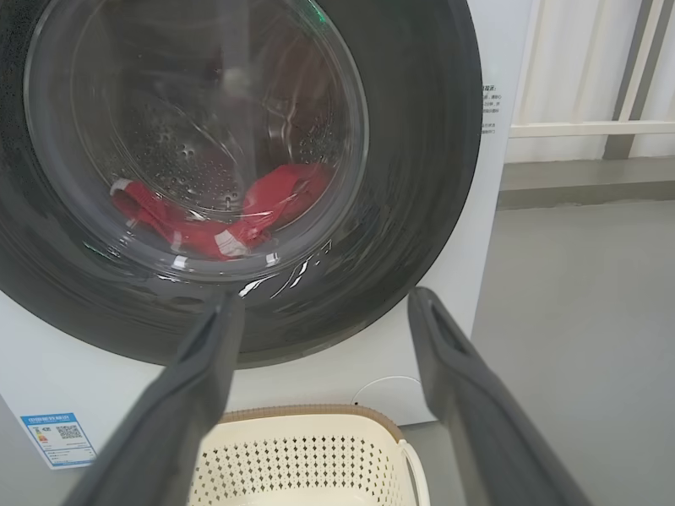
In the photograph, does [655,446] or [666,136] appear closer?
[655,446]

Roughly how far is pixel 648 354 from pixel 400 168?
2.344 ft

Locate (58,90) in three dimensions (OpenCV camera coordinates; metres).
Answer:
(-0.242, -0.141, 0.354)

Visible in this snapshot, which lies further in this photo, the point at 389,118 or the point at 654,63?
the point at 654,63

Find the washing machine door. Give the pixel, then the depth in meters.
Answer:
[420, 104], 0.374 meters

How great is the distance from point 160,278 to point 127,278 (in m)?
0.033

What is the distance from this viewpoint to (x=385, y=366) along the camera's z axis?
1.801 feet

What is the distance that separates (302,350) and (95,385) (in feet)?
0.821

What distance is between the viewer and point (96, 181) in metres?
0.407

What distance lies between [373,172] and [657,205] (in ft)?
4.572

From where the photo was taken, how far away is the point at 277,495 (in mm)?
537

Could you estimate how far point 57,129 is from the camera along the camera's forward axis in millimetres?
368

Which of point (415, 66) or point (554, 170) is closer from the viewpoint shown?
point (415, 66)

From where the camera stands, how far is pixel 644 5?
115.1 cm

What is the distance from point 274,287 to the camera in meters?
0.461

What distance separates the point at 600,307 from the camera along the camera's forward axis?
90.3 centimetres

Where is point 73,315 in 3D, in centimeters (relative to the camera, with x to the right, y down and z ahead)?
(-26.0, 6.2, 40.3)

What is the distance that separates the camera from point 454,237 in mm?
459
